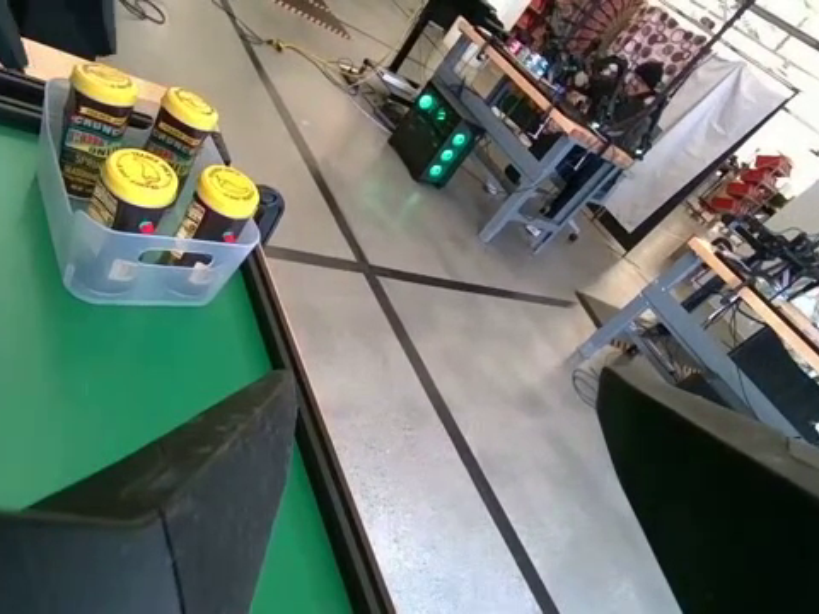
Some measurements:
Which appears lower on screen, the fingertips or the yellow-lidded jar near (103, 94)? The fingertips.
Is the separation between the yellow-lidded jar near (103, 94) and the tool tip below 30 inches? Yes.
